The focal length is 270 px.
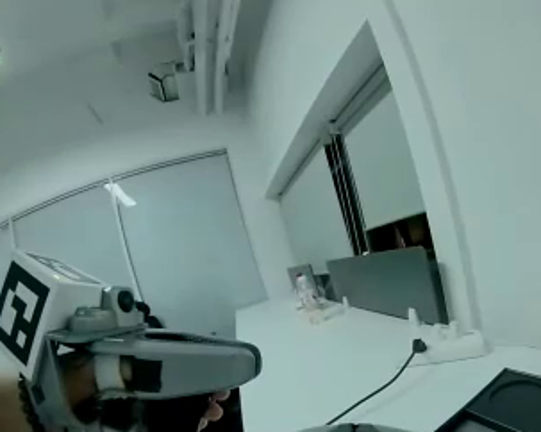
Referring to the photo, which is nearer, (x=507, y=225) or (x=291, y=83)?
(x=507, y=225)

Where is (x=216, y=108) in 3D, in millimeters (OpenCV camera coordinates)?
(-585, -1141, 3002)

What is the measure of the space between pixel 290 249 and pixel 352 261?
5.759 ft

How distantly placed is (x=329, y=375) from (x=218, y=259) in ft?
7.39

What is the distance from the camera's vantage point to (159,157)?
289.1 centimetres

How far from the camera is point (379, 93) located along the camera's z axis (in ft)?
3.75

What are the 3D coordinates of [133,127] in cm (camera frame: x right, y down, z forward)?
(-144.8, -95.5, 292.7)

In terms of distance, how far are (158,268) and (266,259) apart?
1.07m

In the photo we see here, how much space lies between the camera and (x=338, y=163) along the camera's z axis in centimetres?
159.5

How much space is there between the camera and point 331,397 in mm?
485

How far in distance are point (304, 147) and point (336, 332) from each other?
130.8cm

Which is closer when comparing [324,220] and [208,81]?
[324,220]

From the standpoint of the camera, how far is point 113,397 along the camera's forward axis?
0.15 m

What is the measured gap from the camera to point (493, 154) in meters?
0.50

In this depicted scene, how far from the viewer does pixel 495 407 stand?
184 mm

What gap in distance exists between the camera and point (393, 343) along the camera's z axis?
0.64 m

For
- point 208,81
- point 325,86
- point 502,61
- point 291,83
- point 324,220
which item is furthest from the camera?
point 208,81

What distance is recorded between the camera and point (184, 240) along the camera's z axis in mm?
2751

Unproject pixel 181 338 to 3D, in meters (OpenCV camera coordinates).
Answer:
(-0.072, 0.088, 0.194)

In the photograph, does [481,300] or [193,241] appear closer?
[481,300]

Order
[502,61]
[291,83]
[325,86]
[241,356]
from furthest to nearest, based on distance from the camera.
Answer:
[291,83]
[325,86]
[502,61]
[241,356]

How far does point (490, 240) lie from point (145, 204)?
2.87m

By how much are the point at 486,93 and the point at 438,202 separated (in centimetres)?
30.6
